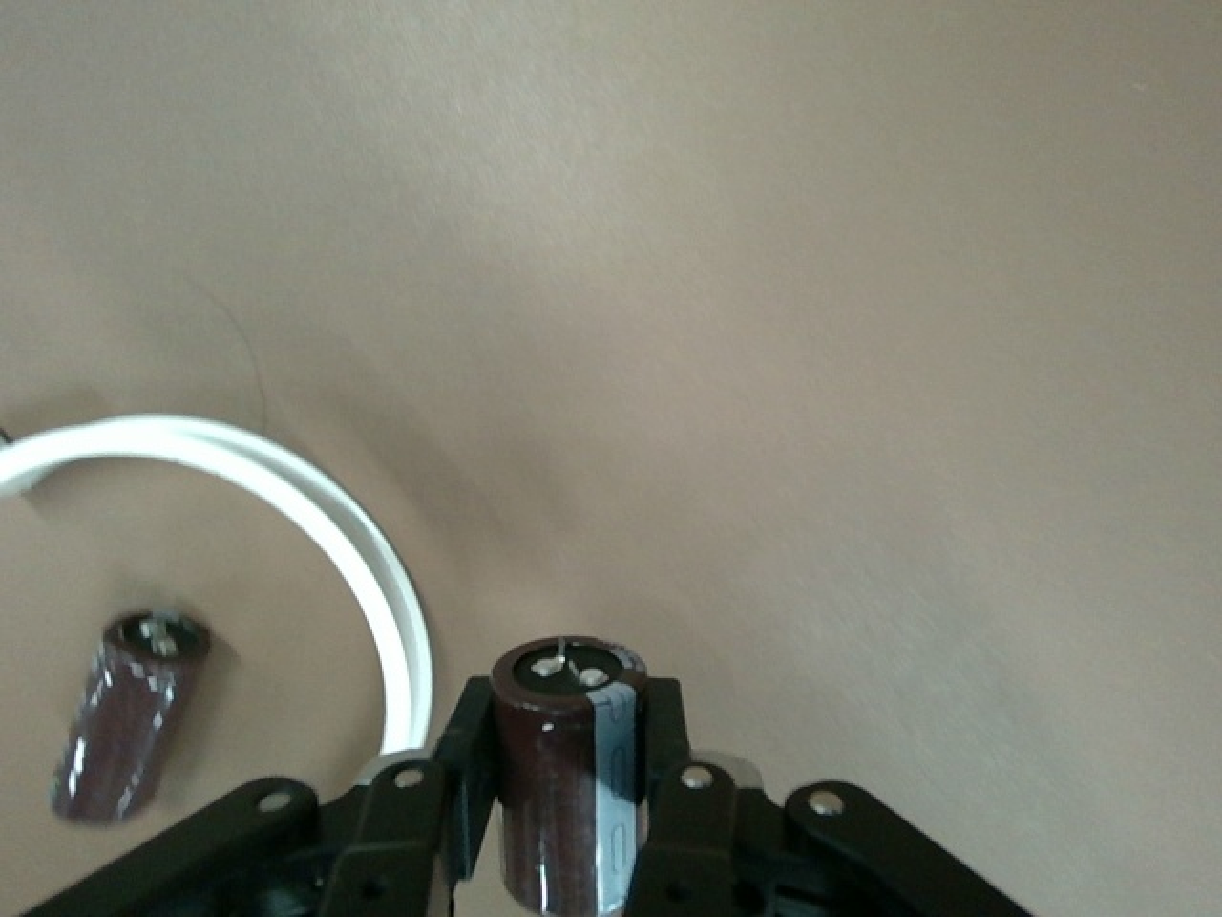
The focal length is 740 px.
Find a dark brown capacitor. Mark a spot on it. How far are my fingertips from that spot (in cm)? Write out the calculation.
Where the fingertips would meet: pixel (570, 746), depth ≈ 16.4 cm
Dark brown capacitor: pixel (149, 654), depth ≈ 22.3 cm
Forward = object depth − fingertip depth = 22.3 − 16.4 = 5.9 cm
Right of the fingertips ≈ -13.2 cm
Down from the fingertips ≈ -0.5 cm
Total distance = √(forward² + right² + down²) = √(5.9² + (-13.2)² + (-0.5)²) = 14.5 cm
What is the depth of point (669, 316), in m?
0.221
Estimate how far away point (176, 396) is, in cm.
22.9
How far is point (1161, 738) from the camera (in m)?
0.240
